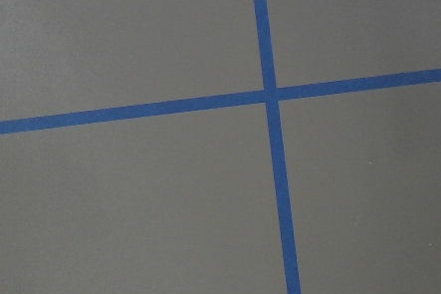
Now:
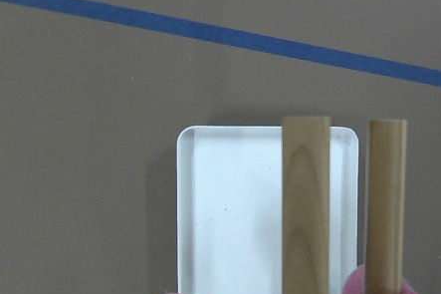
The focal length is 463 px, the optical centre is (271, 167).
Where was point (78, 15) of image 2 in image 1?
out of view
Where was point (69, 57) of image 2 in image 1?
out of view
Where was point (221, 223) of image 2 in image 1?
out of view
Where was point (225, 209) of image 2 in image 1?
out of view
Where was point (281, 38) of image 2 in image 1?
out of view
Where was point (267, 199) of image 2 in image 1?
out of view
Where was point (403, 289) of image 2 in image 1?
out of view
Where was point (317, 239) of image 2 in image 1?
out of view
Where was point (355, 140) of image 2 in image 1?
out of view
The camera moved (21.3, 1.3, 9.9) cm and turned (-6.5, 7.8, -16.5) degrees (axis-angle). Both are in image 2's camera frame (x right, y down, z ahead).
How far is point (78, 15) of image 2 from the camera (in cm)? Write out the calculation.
In image 1: out of view, so can't triangulate
Estimated depth ≈ 26.4 cm
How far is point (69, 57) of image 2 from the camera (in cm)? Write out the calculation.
In image 1: out of view, so can't triangulate
Estimated depth ≈ 26.4 cm
